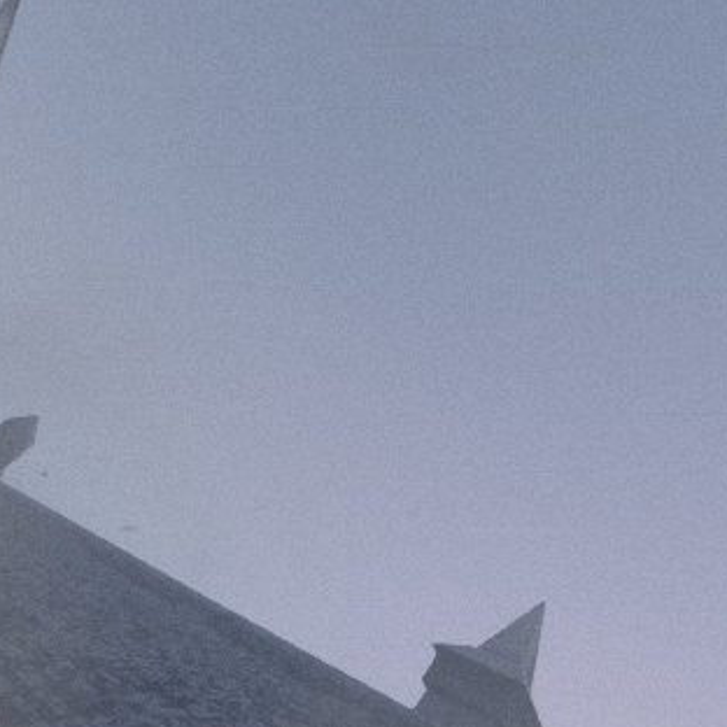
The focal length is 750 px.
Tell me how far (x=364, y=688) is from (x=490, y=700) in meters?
12.5

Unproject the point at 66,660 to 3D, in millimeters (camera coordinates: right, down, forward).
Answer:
(-7245, 7236, 17305)

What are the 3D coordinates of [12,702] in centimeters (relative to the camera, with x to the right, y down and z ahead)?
(-734, 709, 1476)

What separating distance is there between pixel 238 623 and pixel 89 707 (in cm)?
758

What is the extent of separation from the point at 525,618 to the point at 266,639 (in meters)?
16.3

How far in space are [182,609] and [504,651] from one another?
1554 cm

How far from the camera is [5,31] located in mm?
13059

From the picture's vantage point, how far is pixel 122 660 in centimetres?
1807

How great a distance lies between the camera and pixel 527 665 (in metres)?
32.3

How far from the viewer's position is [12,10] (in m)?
13.2

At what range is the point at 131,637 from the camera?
19845 mm

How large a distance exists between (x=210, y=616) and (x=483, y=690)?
42.8ft

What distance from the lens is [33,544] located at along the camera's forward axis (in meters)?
26.6

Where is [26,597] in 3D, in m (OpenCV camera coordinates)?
(-9.98, 6.95, 21.04)

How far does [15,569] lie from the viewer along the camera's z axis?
23.2 meters

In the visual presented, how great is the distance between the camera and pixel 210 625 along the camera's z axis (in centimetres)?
2234

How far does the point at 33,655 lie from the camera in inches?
676
